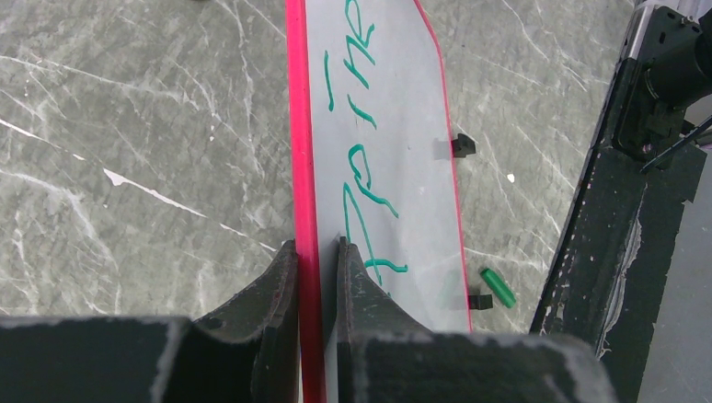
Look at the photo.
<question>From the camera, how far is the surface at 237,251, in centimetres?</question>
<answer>It's 35.5 centimetres away.</answer>
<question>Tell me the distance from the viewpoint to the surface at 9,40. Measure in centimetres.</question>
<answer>34.9 centimetres or so.</answer>
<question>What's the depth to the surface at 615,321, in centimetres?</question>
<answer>Close to 40.9 centimetres.</answer>
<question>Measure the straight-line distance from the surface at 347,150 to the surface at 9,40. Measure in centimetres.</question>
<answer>roughly 38.8 centimetres</answer>
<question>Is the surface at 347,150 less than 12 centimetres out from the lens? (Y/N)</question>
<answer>N.</answer>
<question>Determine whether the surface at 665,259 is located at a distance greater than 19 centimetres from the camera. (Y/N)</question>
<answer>Y.</answer>
